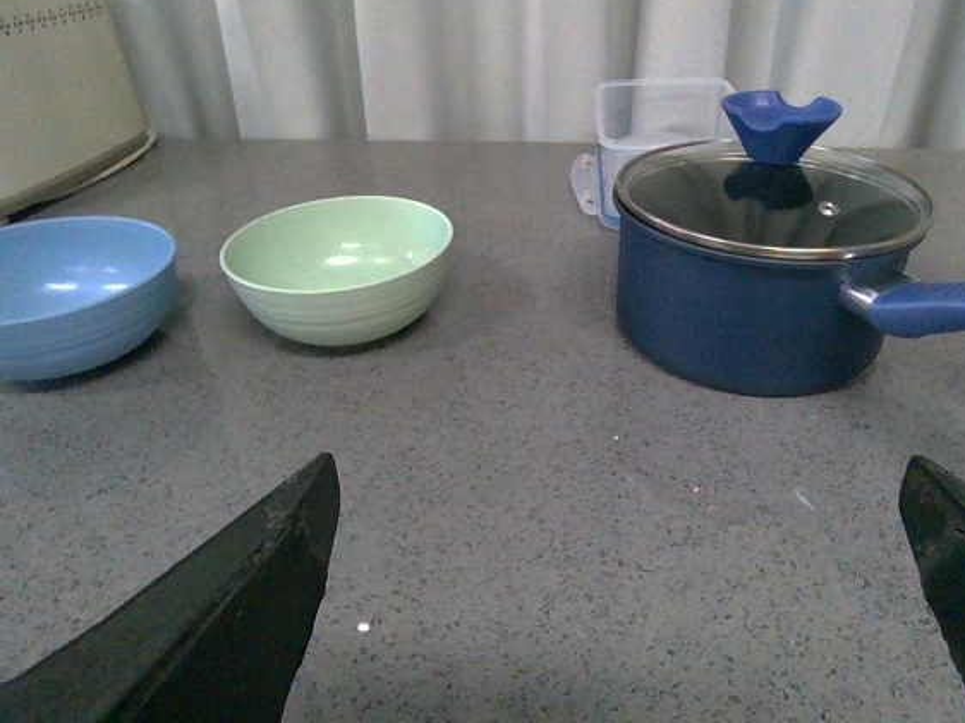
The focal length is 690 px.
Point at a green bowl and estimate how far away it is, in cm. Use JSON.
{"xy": [339, 267], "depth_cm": 46.7}
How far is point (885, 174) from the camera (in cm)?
38.3
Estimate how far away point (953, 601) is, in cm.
8.8
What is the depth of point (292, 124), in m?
0.78
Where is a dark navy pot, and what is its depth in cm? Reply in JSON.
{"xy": [773, 267], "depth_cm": 31.6}
